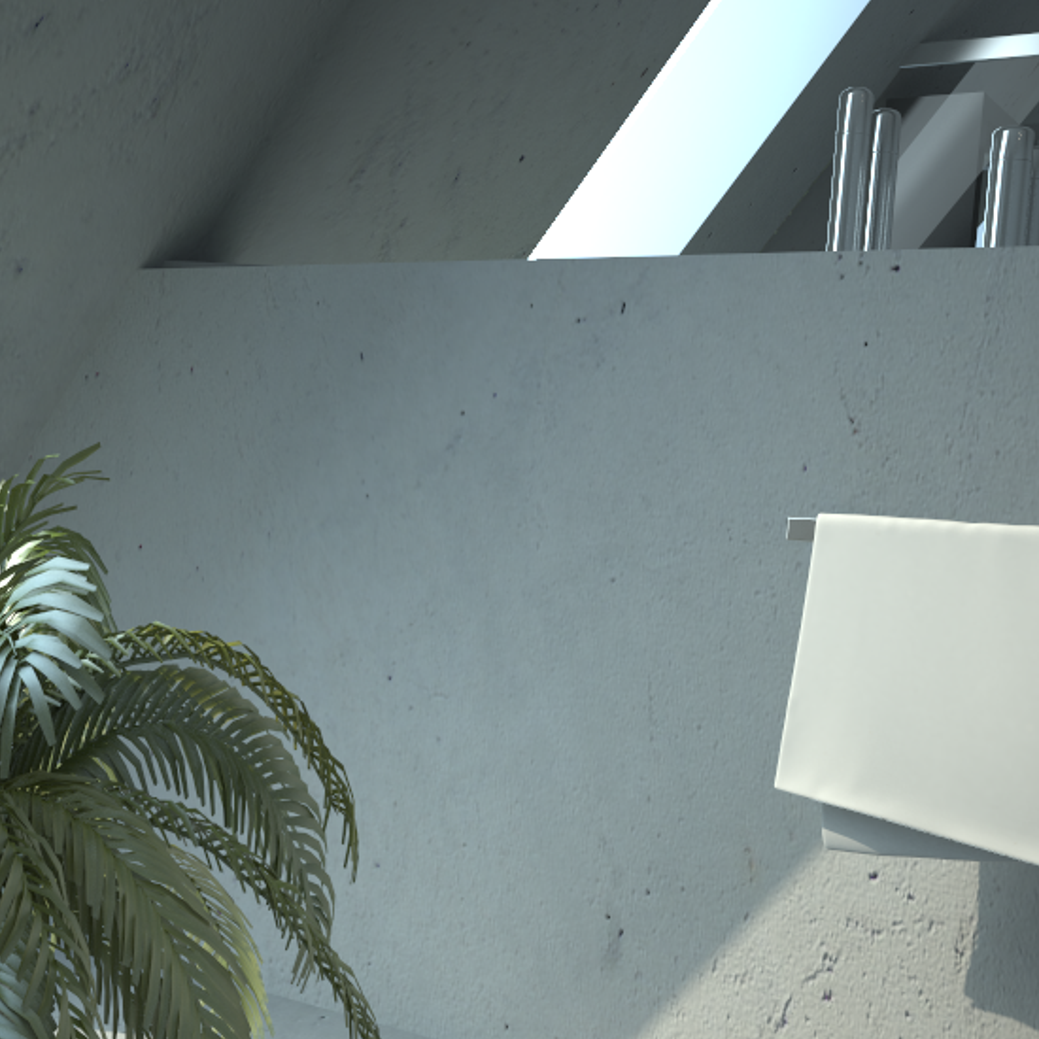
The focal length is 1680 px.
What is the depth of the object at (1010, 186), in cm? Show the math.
Edge pixels: (1012, 126), (1002, 247)
Physical size ~ 15.9 cm
Apparent size = sqrt((1012 - 1002)**2 + (247 - 126)**2) = 121 px
Distance = focal length * physical size / apparent size = 1680 * 15.9 / 121 = 220.8 cm
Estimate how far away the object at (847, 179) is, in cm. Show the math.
Edge pixels: (858, 86), (845, 251)
Physical size ~ 22.7 cm
Apparent size = sqrt((858 - 845)**2 + (251 - 86)**2) = 166 px
Distance = focal length * physical size / apparent size = 1680 * 22.7 / 166 = 229.7 cm
